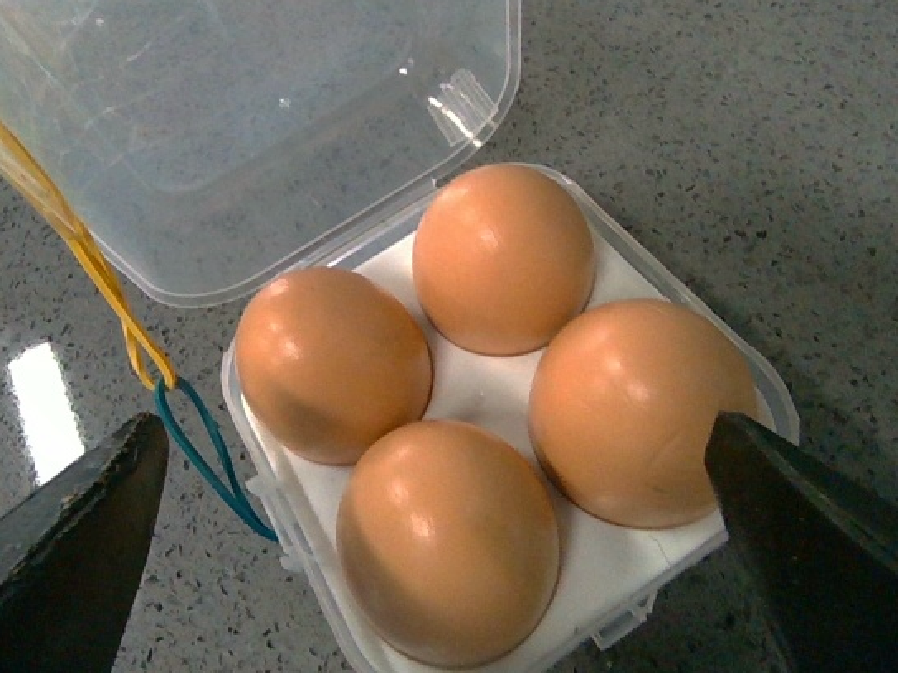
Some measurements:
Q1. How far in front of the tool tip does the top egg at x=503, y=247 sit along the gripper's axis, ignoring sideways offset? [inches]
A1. 1.8 in.

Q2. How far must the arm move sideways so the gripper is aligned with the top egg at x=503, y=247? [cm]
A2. 1.9 cm to the right.

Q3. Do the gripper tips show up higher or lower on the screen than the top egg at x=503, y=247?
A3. Lower.

